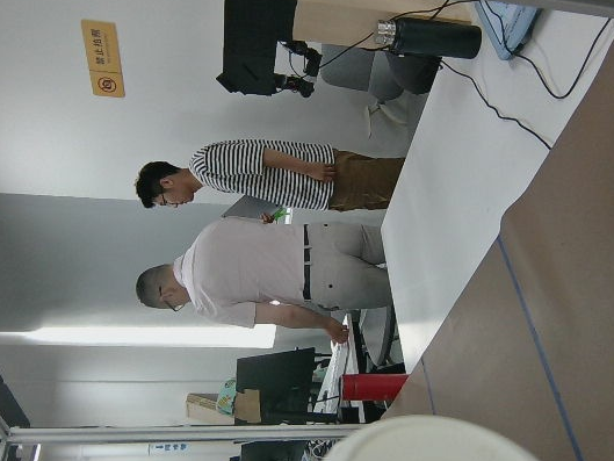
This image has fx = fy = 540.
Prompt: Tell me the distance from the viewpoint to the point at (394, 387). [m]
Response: Around 1.317 m

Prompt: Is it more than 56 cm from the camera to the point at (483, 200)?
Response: Yes

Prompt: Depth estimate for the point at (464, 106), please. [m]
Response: Around 1.211 m

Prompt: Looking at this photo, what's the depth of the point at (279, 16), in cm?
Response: Around 117.2 cm

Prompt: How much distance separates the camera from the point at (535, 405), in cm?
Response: Around 69.6 cm

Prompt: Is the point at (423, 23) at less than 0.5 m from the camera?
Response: No

